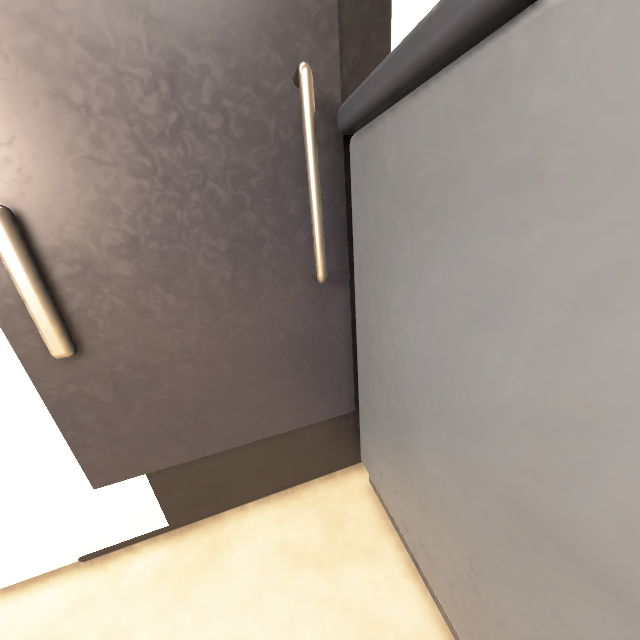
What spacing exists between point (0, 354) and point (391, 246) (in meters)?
0.758

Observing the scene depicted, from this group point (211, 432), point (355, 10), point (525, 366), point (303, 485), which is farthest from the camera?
point (303, 485)

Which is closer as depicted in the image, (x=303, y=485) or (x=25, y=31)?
(x=25, y=31)

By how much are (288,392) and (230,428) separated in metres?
0.178

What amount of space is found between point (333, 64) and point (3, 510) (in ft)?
3.912

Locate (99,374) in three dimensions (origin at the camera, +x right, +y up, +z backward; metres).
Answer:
(-0.469, -0.116, -0.559)

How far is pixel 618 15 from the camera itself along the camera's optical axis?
0.538 feet

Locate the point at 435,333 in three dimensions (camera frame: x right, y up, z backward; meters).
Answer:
(0.168, -0.020, -0.382)

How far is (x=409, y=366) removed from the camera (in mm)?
464

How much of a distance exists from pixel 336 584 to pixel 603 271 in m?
0.819

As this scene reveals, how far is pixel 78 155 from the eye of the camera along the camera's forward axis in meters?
0.440

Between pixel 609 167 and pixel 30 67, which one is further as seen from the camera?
pixel 30 67

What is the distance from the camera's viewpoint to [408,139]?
1.182 feet

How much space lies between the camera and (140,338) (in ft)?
1.842

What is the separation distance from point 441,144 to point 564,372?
27.4 cm

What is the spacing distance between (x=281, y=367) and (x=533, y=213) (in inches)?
22.98

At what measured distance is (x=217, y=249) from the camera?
55.1 centimetres

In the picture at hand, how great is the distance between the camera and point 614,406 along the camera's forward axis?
202 millimetres

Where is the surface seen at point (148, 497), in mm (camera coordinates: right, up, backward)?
(-458, -474, -702)

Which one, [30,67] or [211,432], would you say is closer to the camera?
[30,67]

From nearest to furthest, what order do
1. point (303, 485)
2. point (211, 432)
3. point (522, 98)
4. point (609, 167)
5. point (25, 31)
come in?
point (609, 167) < point (522, 98) < point (25, 31) < point (211, 432) < point (303, 485)

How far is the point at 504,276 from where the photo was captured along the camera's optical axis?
0.266 metres

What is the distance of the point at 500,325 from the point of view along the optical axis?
28.1cm
